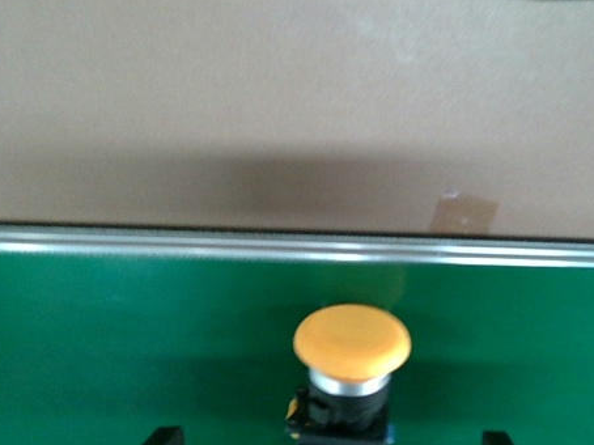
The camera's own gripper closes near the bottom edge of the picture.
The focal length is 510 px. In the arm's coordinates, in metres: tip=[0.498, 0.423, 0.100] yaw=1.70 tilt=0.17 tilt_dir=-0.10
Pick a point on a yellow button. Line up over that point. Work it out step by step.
Yellow button: pixel (351, 409)
Where the gripper would land: (343, 403)
Gap right in the picture ≈ 0.003 m
Gap up in the picture ≈ -0.002 m
Picture right, in the arm's axes = (cos(yaw), sin(yaw)) = (cos(1.70), sin(1.70)) = (-0.129, 0.992)
Picture up, in the arm's axes = (-sin(yaw), cos(yaw)) = (-0.992, -0.129)
Move = gap right · picture right + gap up · picture up = 0.003 · (-0.129, 0.992) + (-0.002) · (-0.992, -0.129) = (0.002, 0.003) m
Goal = tip + move = (0.498, 0.423) + (0.002, 0.003) = (0.500, 0.426) m
Length of the move = √(0.002² + 0.003²) = 0.004 m
Lined up before the move (within 0.02 m)? 0.004 < 0.02, so yes
